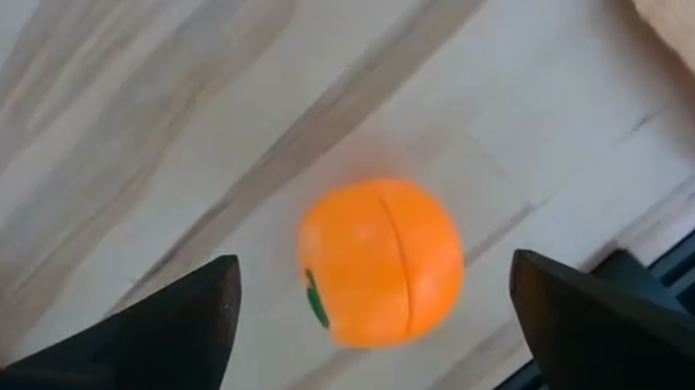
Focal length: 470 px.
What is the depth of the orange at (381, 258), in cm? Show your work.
Real size ≈ 5.0 cm
Opposite edges: (364, 179), (400, 343)
Size in pixels = √((400 - 364)² + (343 - 179)²) = 168 px
Distance = focal length × real size / size in pixels = 470 × 5.0 / 168 = 14.0 cm
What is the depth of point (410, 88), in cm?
16.0
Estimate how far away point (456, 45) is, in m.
0.156
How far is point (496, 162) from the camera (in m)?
0.170
